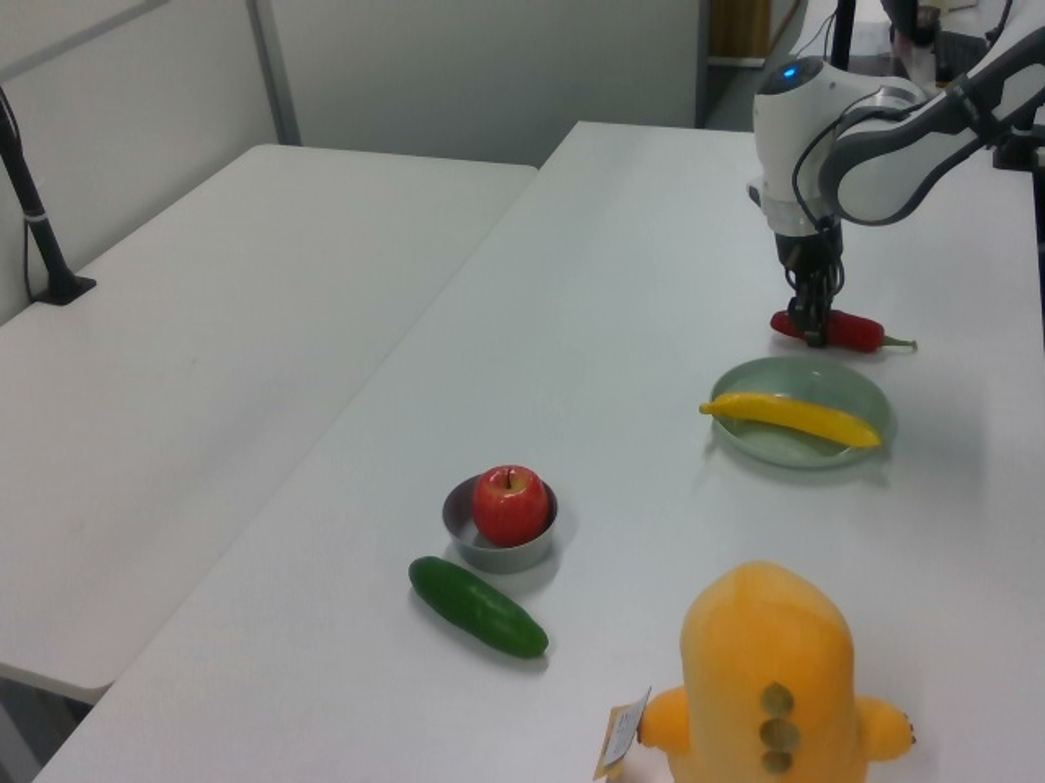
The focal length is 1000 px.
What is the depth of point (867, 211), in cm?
98.2
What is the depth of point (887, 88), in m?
1.025
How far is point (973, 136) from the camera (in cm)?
92.2
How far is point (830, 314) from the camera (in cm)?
126.1
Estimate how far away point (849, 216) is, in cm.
100.0
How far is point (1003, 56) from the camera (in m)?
0.882
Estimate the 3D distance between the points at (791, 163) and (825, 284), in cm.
18.3
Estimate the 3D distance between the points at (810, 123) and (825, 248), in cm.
16.4
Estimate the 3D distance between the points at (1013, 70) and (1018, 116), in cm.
4.5
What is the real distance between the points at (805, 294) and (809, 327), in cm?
5.2
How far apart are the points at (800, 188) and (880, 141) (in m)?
0.142
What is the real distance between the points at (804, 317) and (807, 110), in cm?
26.2
